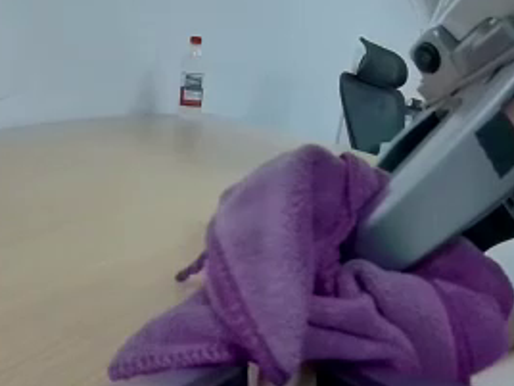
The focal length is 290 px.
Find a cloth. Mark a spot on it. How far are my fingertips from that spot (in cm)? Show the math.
Where the fingertips would meet: pixel (297, 345), depth ~ 11.0 cm
Cloth: pixel (280, 300), depth ~ 6.9 cm
Forward = object depth - fingertip depth = 6.9 - 11.0 = -4.1 cm
Right of the fingertips ~ -0.7 cm
Down from the fingertips ~ -3.2 cm
Total distance = sqrt(forward**2 + right**2 + down**2) = sqrt((-4.1)**2 + (-0.7)**2 + (-3.2)**2) = 5.2 cm
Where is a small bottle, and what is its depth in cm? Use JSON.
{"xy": [190, 68], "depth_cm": 75.6}
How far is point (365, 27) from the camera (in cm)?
192.3
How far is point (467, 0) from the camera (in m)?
0.106
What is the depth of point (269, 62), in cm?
121.5
